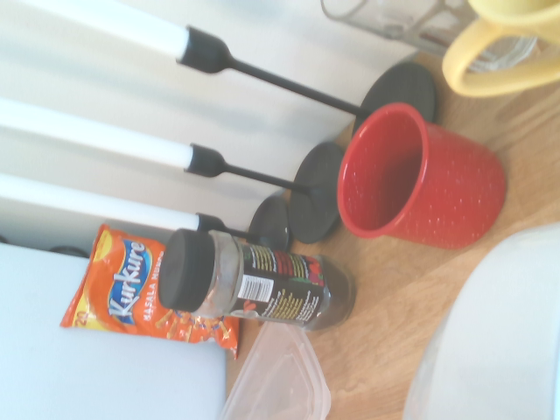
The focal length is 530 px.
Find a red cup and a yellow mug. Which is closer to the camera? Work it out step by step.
Red cup: pixel (418, 183), depth ≈ 29.5 cm
Yellow mug: pixel (504, 17), depth ≈ 22.7 cm
Depths: 22.7 < 29.5
Closer: yellow mug
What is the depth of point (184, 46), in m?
0.362
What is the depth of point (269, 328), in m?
0.546
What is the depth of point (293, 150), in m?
0.582
